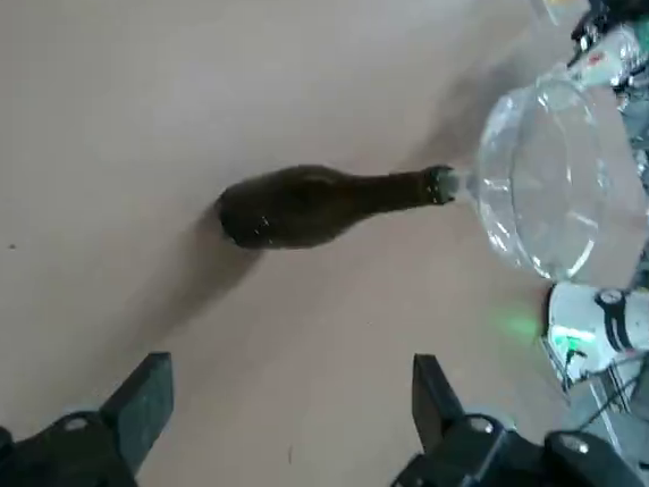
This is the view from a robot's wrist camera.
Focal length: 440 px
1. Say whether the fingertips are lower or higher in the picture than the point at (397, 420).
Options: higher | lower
higher
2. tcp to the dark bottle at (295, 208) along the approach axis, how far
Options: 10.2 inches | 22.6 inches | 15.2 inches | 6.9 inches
10.2 inches
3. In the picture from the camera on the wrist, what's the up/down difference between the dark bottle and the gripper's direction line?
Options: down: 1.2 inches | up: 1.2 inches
up: 1.2 inches
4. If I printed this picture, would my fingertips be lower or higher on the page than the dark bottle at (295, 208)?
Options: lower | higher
lower
